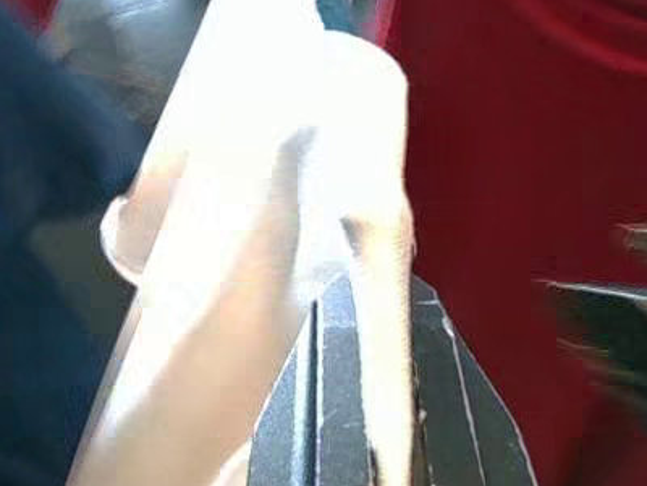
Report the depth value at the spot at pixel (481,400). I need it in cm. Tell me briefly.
Roughly 7.6 centimetres from the viewpoint.
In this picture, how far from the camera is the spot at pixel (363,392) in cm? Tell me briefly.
I'd say 7.5 centimetres.
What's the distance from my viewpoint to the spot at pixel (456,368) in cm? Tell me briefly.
I'd say 7.9 centimetres.
